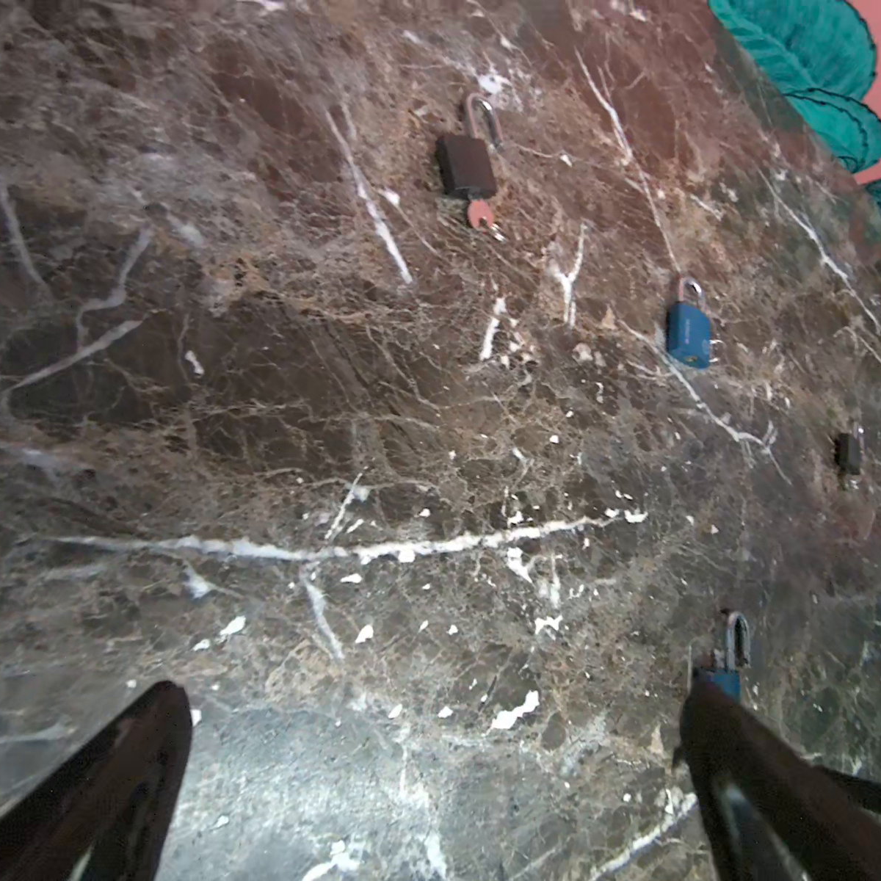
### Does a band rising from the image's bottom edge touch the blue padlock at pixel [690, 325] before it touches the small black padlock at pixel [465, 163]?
yes

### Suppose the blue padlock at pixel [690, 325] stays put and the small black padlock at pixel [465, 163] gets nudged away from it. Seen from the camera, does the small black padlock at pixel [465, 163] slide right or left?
left

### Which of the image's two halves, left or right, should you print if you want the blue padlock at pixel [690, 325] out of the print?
left

